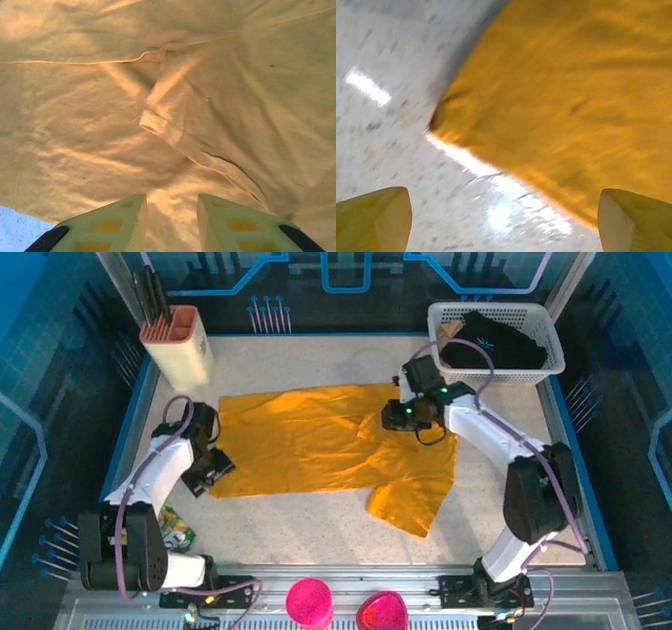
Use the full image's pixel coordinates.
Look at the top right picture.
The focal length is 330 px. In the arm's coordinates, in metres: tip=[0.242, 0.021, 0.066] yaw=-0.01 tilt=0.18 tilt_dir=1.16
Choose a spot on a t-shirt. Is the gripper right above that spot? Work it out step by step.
T-shirt: pixel (625, 54)
Spot straight below the gripper: (495, 125)
Offset right in the picture ≈ 0.056 m
Offset up in the picture ≈ 0.032 m
Picture right, in the arm's axes = (cos(yaw), sin(yaw)) = (cos(-0.01), sin(-0.01)) = (1.000, -0.010)
Picture up, in the arm's axes = (-sin(yaw), cos(yaw)) = (0.010, 1.000)
Move = offset right × picture right + offset up × picture up = 0.056 × (1.000, -0.010) + 0.032 × (0.010, 1.000) = (0.056, 0.031) m
New position = tip + move = (0.242, 0.021) + (0.056, 0.031) = (0.298, 0.052) m
Length of the move = √(0.056² + 0.031²) = 0.064 m
Lined up (within 0.02 m)? 0.064 ≥ 0.02, so no
